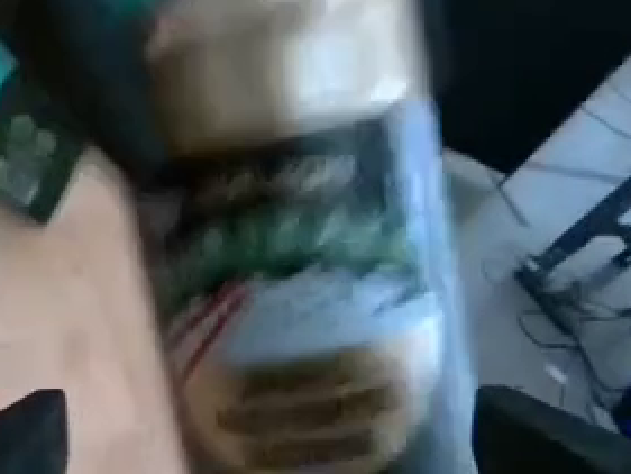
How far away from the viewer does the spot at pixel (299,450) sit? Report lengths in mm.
120 millimetres

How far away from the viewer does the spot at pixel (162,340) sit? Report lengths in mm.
130 millimetres

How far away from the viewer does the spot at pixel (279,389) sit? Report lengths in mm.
119 millimetres

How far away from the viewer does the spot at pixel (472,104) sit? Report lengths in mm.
1885 millimetres

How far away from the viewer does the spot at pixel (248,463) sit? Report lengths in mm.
122 millimetres

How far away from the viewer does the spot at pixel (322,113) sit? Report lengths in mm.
119 millimetres

